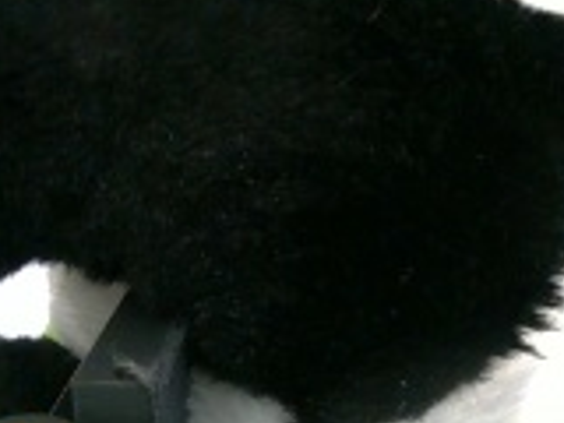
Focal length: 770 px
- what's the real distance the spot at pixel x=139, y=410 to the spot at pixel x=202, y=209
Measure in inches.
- Roughly 0.8 in
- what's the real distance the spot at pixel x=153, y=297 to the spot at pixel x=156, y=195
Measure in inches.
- Roughly 0.5 in
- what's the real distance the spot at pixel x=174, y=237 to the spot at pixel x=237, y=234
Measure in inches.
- Roughly 0.3 in
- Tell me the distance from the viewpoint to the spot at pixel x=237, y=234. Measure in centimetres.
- Roughly 7.9 cm
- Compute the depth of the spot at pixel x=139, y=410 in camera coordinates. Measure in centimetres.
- Roughly 7.0 cm
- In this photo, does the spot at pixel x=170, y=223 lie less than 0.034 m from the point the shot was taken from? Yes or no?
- No
